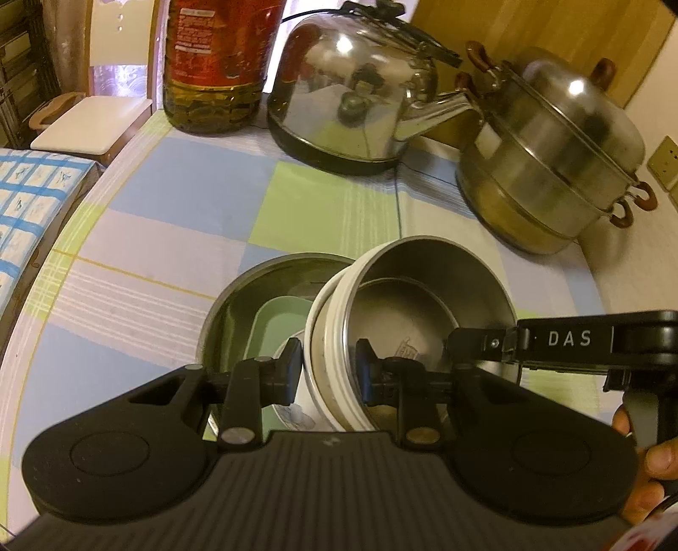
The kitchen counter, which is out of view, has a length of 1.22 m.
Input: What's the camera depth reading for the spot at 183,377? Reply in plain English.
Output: Close to 8.4 centimeters.
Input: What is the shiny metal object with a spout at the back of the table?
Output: A kettle
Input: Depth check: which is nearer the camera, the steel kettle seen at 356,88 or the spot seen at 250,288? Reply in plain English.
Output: the spot seen at 250,288
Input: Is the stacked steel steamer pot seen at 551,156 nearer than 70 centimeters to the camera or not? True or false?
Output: True.
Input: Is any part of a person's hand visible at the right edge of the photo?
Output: Yes
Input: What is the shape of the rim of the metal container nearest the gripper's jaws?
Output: Round
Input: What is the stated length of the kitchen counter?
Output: 1.22 m
